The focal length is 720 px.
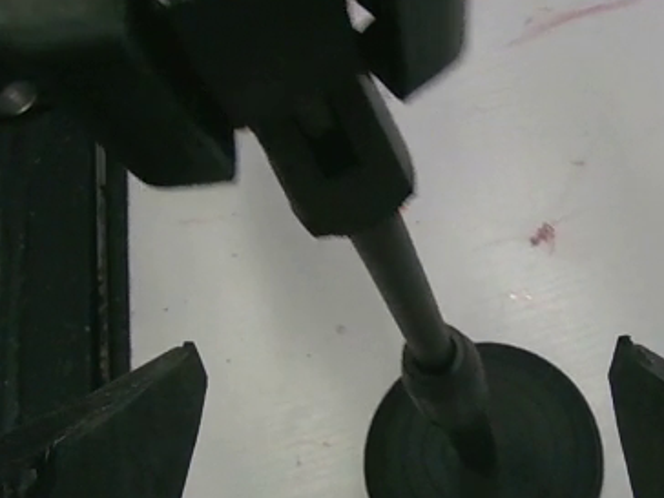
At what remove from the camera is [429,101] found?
0.43m

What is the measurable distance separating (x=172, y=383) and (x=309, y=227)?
44 millimetres

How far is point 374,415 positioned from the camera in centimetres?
34.2

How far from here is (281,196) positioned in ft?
1.41

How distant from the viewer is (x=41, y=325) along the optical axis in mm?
432

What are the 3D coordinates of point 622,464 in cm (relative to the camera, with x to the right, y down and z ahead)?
(13.1, 9.7, 30.5)

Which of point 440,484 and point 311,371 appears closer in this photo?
point 440,484

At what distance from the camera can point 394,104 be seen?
0.44 metres

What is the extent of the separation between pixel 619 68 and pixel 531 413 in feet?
0.72

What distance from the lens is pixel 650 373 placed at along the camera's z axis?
0.381ft

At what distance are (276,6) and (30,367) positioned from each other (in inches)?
15.96

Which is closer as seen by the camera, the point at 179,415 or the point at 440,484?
the point at 179,415

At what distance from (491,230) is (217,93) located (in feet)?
1.08

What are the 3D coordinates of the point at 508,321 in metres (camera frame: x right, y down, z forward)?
(0.089, 0.037, 0.352)

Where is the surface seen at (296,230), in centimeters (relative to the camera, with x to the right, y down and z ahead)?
(-1.9, -1.0, 41.4)

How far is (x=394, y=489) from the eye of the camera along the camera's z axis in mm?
318

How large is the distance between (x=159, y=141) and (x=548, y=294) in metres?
0.32

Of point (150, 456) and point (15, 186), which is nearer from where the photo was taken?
point (150, 456)

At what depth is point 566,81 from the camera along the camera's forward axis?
0.41 metres

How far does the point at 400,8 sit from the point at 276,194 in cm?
37.2

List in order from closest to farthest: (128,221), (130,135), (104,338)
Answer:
(130,135) → (104,338) → (128,221)

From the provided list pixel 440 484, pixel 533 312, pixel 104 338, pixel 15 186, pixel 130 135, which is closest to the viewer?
pixel 130 135

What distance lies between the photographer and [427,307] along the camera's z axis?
0.17 metres
